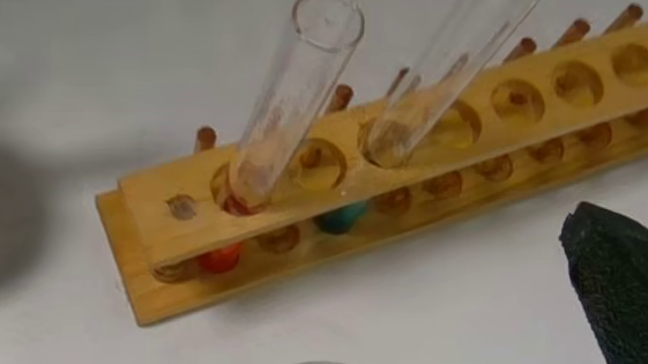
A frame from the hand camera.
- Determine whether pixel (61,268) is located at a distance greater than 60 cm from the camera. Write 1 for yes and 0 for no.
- 0
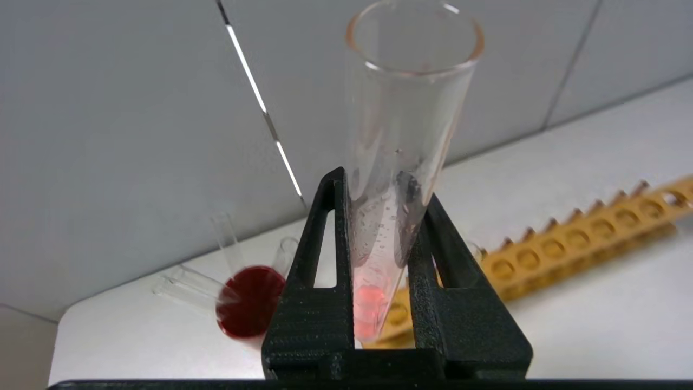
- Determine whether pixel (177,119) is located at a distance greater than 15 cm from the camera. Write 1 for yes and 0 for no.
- 1
